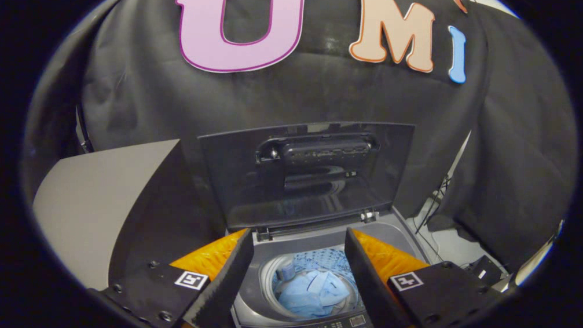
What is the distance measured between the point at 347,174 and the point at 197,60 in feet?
1.368

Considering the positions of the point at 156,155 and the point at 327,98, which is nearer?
the point at 156,155

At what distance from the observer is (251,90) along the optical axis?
391mm

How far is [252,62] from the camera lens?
1.149ft

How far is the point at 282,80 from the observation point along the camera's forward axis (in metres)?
0.386

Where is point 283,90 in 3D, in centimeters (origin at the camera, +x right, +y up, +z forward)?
(-2.0, 19.1, 40.1)

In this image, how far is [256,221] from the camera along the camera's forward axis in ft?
1.143

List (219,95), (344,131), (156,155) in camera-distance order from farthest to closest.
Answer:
(219,95) > (344,131) > (156,155)

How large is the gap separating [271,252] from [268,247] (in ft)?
0.066

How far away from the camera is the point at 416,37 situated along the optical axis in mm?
329

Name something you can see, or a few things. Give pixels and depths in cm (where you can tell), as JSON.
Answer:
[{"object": "dark box", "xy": [484, 269]}, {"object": "grey top-loading washing machine", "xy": [394, 237], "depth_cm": 33.7}, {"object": "grey board", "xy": [93, 206]}]

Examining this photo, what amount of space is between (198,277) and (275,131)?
0.223m

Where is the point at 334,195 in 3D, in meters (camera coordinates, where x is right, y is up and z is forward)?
(0.080, -0.067, 0.343)

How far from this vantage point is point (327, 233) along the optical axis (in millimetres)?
351

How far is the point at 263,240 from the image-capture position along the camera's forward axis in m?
0.331

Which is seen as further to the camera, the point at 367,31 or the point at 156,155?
the point at 367,31

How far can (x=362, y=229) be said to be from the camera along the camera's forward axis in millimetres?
363

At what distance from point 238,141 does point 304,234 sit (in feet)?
0.782
